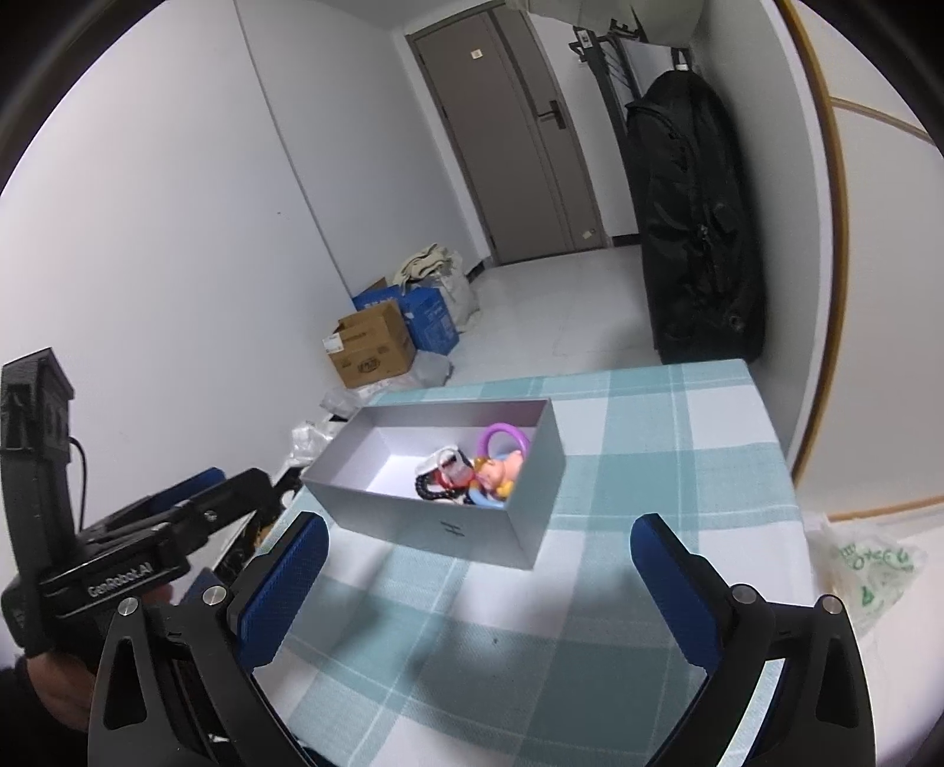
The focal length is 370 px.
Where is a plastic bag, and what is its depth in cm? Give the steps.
Position in the image: (430, 369)
Edge pixels: (322, 407), (449, 361)
Span in pixels = √((449 − 322)² + (407 − 361)²) = 135 px
Physical span ≈ 50.3 cm
Distance = focal length × physical span ÷ span in pixels = 370 × 50.3 ÷ 135 = 137.9 cm
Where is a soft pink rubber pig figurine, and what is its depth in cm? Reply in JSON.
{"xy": [496, 475], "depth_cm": 24.0}
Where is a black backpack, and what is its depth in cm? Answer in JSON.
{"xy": [702, 270], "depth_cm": 36.0}
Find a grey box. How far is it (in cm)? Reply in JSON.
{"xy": [361, 480], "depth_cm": 32.2}
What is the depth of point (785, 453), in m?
0.329
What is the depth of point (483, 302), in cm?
197.6
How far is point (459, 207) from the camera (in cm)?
226.8
